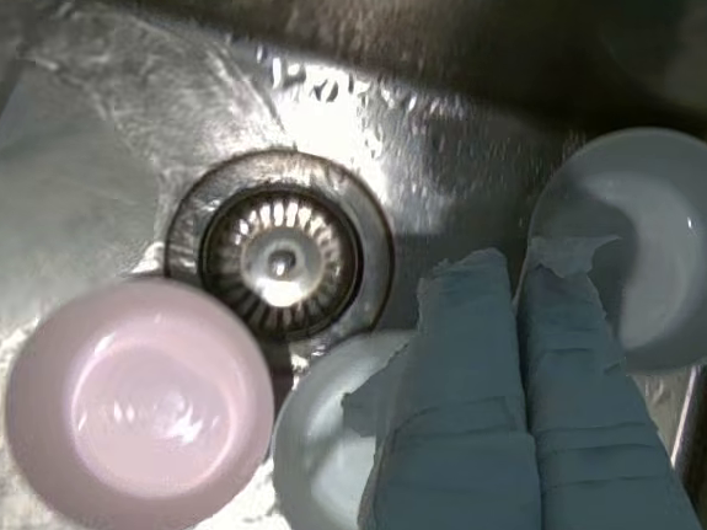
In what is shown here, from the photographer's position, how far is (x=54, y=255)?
16.82 inches

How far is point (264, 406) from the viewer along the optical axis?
40.0 cm

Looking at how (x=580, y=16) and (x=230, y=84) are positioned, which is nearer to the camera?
(x=580, y=16)

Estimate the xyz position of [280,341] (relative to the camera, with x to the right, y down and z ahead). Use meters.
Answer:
(-0.038, 0.041, 0.424)

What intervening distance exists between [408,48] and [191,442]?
225mm

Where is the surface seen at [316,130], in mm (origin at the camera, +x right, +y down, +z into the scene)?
(-18, -70, 433)

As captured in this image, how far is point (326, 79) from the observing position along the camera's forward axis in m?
0.43

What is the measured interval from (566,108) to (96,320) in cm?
26.4

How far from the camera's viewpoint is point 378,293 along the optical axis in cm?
42.7

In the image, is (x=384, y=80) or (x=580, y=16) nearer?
(x=580, y=16)

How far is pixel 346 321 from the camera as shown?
425 mm

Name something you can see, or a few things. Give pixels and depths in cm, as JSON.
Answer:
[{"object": "white bowl", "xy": [316, 462], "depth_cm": 40.8}, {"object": "pink bowl", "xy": [142, 408], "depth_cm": 41.4}, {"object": "strainer drain", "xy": [279, 247], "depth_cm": 43.0}, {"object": "grey bowl", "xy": [686, 240], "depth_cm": 41.5}]

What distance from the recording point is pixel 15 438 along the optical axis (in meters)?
0.41

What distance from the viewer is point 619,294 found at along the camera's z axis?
420mm

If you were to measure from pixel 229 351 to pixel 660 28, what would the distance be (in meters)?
0.25

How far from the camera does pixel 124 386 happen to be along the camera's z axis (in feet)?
1.36

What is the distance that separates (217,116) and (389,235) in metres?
0.11
